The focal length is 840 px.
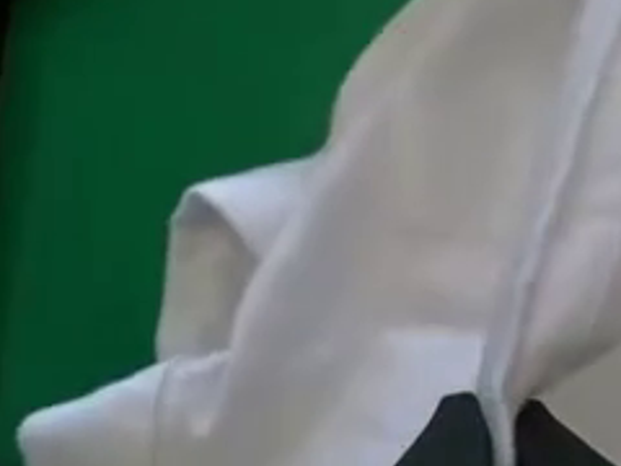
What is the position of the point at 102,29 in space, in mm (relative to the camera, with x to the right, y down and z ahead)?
(-81, -79, 346)

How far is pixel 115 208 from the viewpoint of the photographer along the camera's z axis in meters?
0.314

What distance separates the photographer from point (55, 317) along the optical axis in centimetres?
30.8

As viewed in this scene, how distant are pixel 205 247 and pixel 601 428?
0.465 feet

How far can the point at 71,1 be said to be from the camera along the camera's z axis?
35.7cm

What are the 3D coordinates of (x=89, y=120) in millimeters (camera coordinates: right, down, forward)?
(-83, -42, 332)

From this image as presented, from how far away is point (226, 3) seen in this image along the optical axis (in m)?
0.328

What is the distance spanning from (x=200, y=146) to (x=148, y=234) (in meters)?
0.037

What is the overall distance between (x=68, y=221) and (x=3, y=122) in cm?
5.8

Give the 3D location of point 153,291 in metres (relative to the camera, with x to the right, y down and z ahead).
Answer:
(-0.053, 0.021, 0.296)

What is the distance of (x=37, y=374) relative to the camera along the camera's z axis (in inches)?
11.92

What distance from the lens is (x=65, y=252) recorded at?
0.316m

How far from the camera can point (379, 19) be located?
0.984 ft

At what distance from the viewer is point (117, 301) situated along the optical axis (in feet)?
0.985

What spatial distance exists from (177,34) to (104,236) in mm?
82

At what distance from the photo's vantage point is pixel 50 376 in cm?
30.1
